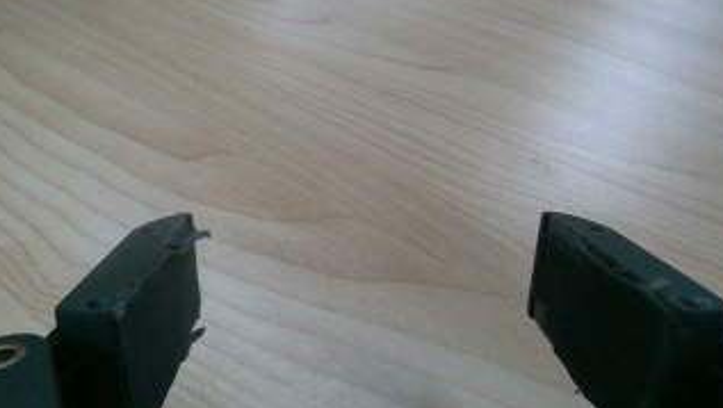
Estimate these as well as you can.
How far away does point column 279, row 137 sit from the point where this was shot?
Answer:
19.2 centimetres.
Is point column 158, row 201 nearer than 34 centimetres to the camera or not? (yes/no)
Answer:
Yes.
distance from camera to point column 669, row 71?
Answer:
24.2 centimetres.
